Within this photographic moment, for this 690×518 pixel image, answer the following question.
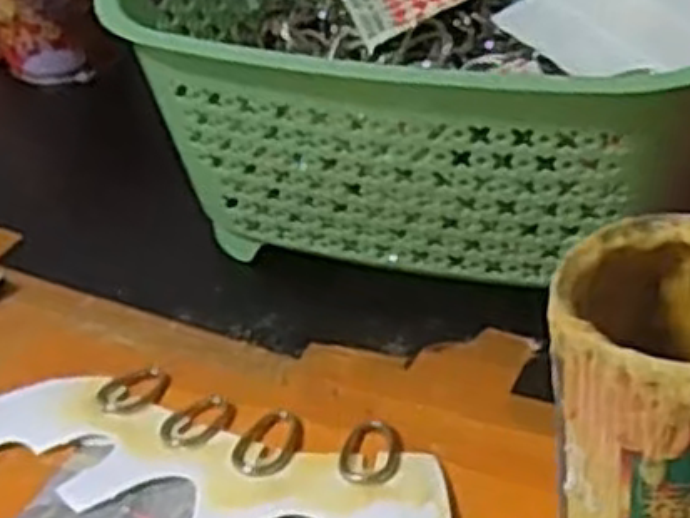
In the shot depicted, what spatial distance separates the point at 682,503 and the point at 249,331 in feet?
0.74

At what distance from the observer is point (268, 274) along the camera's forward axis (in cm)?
49.6

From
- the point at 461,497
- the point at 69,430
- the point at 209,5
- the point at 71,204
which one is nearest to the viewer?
the point at 461,497

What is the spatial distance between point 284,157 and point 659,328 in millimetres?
176

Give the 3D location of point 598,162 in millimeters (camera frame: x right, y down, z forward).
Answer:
(89, -34, 391)

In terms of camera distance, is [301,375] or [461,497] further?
[301,375]

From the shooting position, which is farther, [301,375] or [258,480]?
[301,375]

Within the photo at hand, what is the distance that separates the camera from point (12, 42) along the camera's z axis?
0.64m

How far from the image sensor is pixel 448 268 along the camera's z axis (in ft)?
1.47

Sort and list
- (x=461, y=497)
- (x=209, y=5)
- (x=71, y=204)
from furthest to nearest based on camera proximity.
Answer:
(x=71, y=204) → (x=209, y=5) → (x=461, y=497)

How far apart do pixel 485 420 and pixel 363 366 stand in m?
0.06

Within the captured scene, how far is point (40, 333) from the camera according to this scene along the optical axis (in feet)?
1.57

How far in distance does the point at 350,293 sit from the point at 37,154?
0.870 feet

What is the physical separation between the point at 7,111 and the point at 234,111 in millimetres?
286

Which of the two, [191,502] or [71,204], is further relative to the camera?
[71,204]

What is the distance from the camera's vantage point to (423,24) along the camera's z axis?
49.9 cm

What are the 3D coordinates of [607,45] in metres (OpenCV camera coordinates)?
(0.106, -0.086, 0.455)

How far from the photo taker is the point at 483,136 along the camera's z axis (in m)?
0.40

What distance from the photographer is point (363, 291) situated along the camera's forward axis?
1.558 ft

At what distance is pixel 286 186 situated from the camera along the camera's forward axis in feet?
1.48

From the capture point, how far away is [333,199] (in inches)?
17.54

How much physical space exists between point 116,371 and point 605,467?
0.761 ft

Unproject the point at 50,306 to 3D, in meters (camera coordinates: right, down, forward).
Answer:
(-0.123, 0.020, 0.492)
